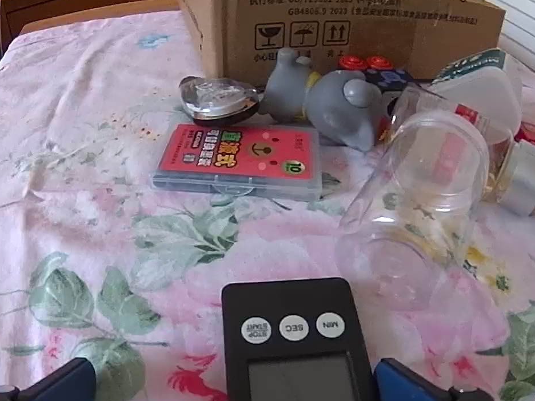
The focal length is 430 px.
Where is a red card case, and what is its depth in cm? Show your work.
Pixel: (239, 157)
Endpoints: (163, 152), (319, 166)
Size in the image = √((319 − 163)² + (166 − 152)²) = 157 px
True size ≈ 8.3 cm
Distance from the camera = focal length × true size ÷ size in the image = 430 × 8.3 ÷ 157 = 22.7 cm
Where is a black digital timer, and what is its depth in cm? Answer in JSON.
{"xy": [299, 365], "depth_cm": 14.6}
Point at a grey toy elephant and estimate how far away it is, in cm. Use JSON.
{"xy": [322, 97], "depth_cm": 21.6}
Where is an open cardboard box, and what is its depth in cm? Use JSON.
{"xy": [339, 23], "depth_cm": 25.1}
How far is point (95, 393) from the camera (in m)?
0.14
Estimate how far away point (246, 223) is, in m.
0.20
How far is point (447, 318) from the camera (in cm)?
16.7
